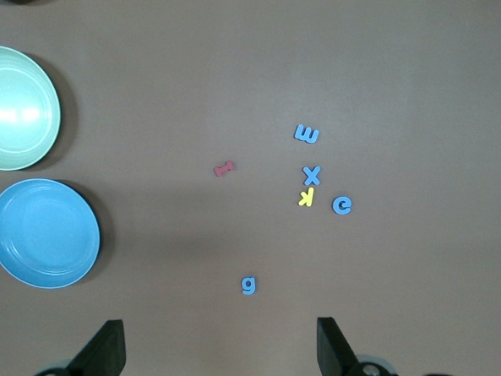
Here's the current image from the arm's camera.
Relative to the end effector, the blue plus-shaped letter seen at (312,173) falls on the right.
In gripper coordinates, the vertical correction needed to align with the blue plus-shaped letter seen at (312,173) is 7cm up.
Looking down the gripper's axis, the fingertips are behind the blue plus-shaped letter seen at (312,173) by 41cm.
